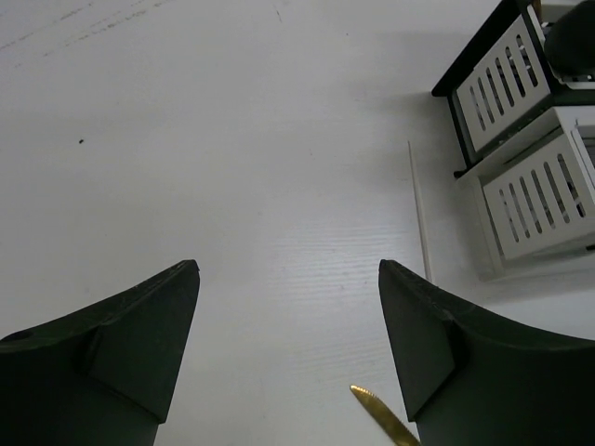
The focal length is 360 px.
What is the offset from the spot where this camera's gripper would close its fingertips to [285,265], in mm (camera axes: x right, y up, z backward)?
(-7, -17, -174)

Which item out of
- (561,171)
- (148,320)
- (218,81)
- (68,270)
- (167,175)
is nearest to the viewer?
(148,320)

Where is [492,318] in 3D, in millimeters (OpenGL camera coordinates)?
(45, -21, -85)

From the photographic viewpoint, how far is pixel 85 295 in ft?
0.95

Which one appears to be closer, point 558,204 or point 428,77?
point 558,204

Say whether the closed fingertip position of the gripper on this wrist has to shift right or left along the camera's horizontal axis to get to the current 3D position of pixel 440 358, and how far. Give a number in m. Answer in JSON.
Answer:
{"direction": "right", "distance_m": 0.038}

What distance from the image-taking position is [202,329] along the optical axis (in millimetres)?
298

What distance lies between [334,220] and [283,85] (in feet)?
0.51

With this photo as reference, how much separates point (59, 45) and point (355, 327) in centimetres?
39.0

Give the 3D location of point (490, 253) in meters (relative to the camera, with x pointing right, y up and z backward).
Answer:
(0.189, -0.025, -0.359)

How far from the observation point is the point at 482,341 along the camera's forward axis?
0.07m

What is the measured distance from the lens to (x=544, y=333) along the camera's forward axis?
0.07 meters

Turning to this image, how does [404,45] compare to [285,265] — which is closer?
[285,265]

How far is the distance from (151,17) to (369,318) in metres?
0.38

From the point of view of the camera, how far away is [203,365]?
29.0cm

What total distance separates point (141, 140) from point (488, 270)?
1.163 feet

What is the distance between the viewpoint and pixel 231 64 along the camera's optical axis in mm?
377

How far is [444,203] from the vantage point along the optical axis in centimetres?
36.8

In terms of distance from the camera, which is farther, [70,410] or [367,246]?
[367,246]

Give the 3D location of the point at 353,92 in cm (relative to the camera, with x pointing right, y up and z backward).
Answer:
(5.8, 14.6, -39.1)

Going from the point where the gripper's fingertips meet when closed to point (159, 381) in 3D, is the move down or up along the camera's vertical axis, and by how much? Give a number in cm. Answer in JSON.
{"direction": "down", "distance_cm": 3.0}

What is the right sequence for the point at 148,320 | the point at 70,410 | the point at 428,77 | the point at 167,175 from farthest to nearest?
the point at 428,77 → the point at 167,175 → the point at 148,320 → the point at 70,410

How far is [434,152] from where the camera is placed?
1.261ft

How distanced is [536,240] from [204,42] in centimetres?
36.8

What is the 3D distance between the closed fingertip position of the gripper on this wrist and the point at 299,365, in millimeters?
180

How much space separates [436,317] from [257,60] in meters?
0.37

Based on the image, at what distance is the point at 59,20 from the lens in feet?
1.18
